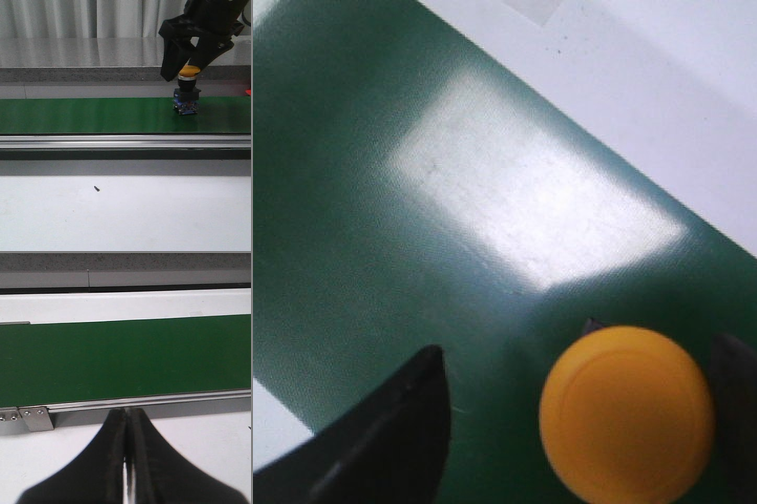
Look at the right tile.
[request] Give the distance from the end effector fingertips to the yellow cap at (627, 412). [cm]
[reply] I'd put it at 1.2 cm.
